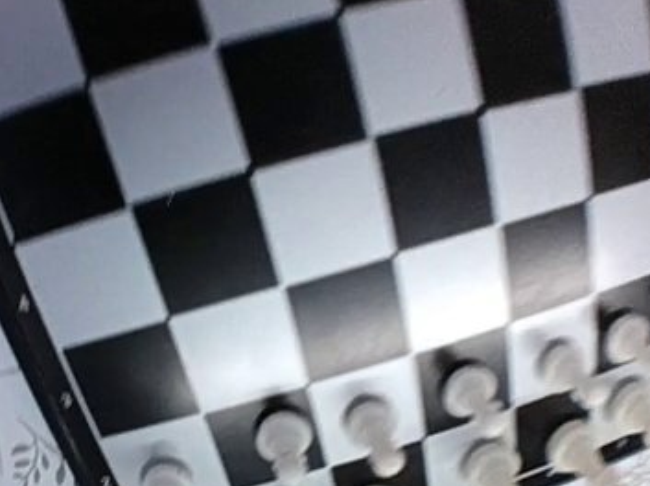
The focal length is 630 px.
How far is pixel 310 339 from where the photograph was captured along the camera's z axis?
172 mm

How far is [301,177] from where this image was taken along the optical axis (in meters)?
0.158

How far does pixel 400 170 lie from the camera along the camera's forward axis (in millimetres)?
163

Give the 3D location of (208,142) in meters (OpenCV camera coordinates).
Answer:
(-0.028, -0.025, 0.151)

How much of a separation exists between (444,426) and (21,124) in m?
0.151

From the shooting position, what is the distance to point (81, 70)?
0.139m

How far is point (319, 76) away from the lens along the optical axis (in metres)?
0.151

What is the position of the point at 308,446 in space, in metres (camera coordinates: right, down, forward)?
(-0.004, 0.061, 0.183)

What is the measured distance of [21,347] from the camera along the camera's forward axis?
0.156m

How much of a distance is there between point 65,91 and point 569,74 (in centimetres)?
13.3

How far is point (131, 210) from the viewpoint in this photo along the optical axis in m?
0.152

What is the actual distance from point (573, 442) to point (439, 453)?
0.048 meters

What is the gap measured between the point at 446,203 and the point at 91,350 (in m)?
0.104

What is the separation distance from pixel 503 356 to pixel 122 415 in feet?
0.380

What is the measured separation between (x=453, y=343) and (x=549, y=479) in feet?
0.254

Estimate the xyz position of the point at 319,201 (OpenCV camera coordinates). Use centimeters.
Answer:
(-0.1, -1.1, 16.1)

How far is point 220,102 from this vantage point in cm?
14.8

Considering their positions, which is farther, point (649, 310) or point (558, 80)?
point (649, 310)

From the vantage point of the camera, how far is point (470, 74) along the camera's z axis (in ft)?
0.522

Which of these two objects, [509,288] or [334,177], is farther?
[509,288]
